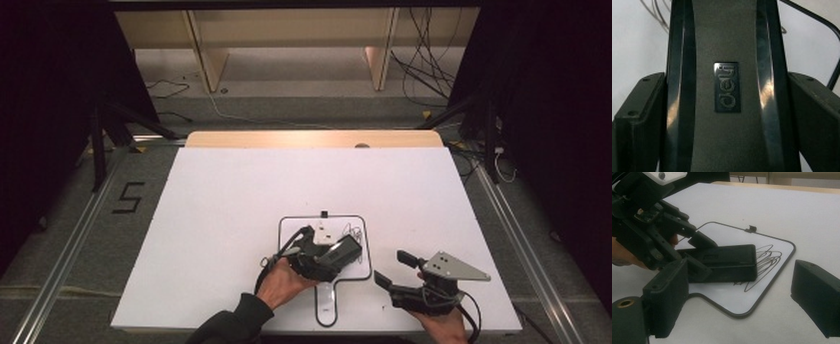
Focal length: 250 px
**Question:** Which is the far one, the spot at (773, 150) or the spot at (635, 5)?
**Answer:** the spot at (635, 5)

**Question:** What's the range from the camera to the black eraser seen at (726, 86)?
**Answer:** 8.6 cm

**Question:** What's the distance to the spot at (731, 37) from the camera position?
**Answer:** 9.3 cm

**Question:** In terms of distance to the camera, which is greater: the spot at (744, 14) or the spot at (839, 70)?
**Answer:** the spot at (839, 70)

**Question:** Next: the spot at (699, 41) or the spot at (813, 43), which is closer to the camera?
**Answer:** the spot at (699, 41)

